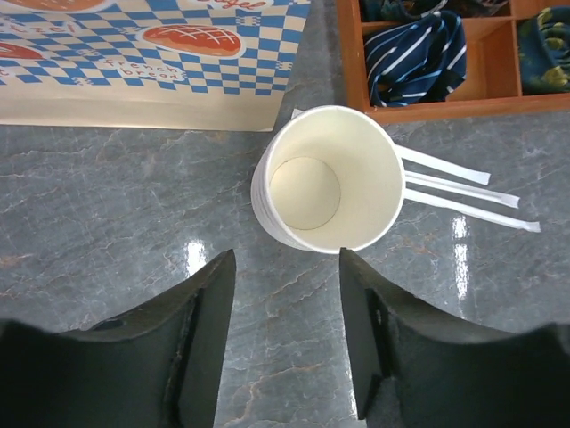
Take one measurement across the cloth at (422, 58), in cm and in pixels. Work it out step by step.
Actual size ~ 9.3 cm
Opposite edges: (367, 66), (465, 52)
Size in the image = sqrt((465 - 367)**2 + (66 - 52)**2) = 99 px
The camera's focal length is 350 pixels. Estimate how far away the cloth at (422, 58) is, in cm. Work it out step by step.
Distance from the camera = focal length * actual size / size in the image = 350 * 9.3 / 99 = 32.9 cm
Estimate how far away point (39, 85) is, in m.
0.25
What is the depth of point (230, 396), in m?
0.37
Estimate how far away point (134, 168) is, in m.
0.36
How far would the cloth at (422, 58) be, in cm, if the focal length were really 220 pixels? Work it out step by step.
Distance from the camera = focal length * actual size / size in the image = 220 * 9.3 / 99 = 20.7 cm
